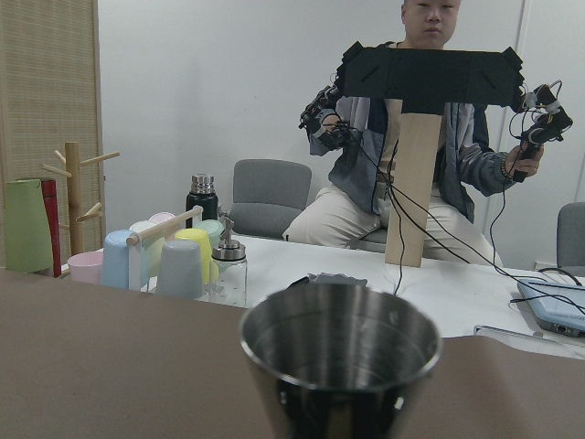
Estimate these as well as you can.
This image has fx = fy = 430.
Measured in 3D, the distance from the spot at (399, 72) to the spot at (497, 421) is 84.5 centimetres.
Measured in 3D, the distance from the spot at (469, 144) to the spot at (310, 54) is 118.0 centimetres.
Measured in 3D, the distance from the spot at (299, 62) to the spot at (316, 280) is 170.3 centimetres.
In camera coordinates, the spot at (299, 62) has a depth of 233.5 centimetres.
Looking at the spot at (316, 280) and the spot at (497, 421), the one further back is the spot at (316, 280).
